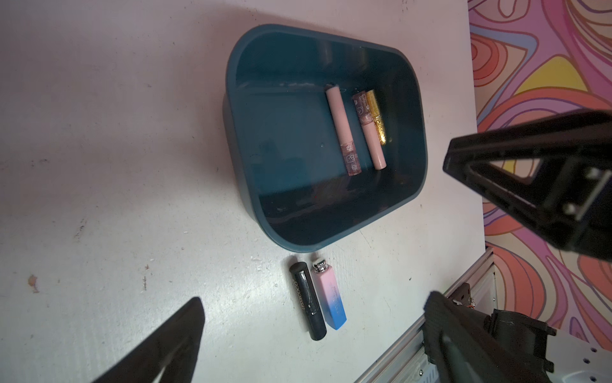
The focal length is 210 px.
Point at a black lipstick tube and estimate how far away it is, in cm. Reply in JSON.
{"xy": [302, 282], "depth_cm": 22.3}
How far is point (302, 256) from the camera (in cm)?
24.2
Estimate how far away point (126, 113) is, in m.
0.156
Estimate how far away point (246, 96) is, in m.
0.206
